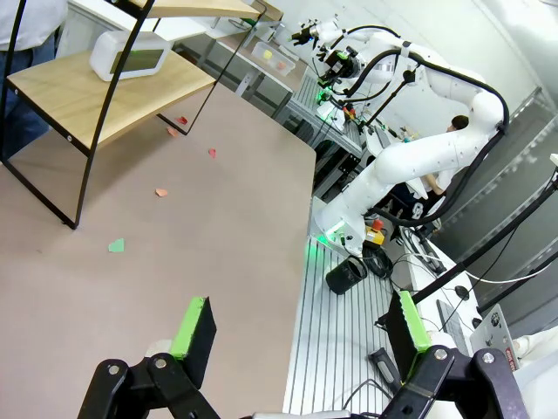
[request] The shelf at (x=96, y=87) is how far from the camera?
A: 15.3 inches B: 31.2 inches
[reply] A: 15.3 inches
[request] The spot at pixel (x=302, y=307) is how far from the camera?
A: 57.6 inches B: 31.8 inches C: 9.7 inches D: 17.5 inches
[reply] B: 31.8 inches
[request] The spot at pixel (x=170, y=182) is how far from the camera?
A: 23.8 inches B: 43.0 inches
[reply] A: 23.8 inches
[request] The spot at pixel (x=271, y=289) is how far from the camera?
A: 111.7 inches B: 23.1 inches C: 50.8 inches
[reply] B: 23.1 inches
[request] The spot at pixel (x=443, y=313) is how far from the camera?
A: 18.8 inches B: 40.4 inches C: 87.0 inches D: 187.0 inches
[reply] B: 40.4 inches
